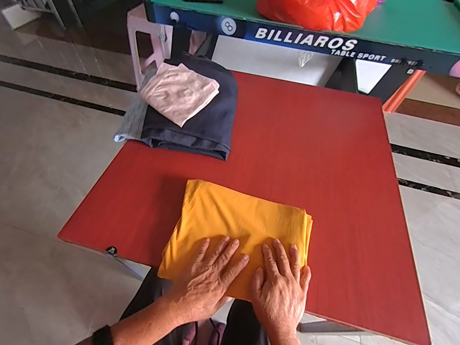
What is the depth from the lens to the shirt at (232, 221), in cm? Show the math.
Edges: (175, 226), (306, 264)
Actual span across the view ≈ 26.9 cm
Span in pixels = √((306 - 175)² + (264 - 226)²) = 136 px
Focal length ≈ 230 px
Distance from the camera = focal length × actual span / span in pixels = 230 × 26.9 / 136 = 45.5 cm
